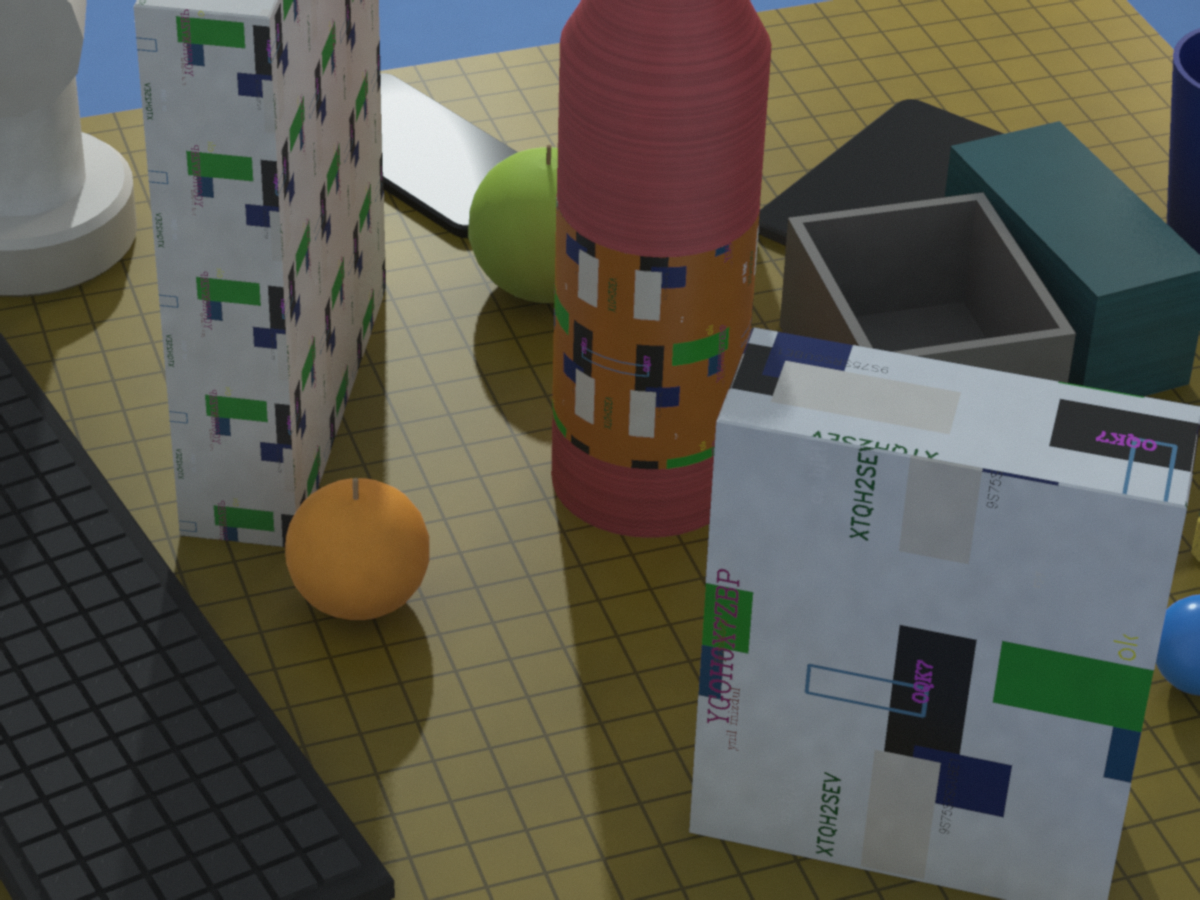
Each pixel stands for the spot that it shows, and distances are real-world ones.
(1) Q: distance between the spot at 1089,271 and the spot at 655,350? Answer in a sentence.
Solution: My estimate is 24 centimeters.
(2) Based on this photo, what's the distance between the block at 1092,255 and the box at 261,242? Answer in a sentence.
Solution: The distance is about 41 centimeters.
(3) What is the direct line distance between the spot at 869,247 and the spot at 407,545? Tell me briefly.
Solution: 31 centimeters or so.
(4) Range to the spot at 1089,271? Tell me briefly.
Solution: About 134 centimeters from the camera.
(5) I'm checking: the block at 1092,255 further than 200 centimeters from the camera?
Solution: no
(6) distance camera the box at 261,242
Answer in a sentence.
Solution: That's 118 centimeters.
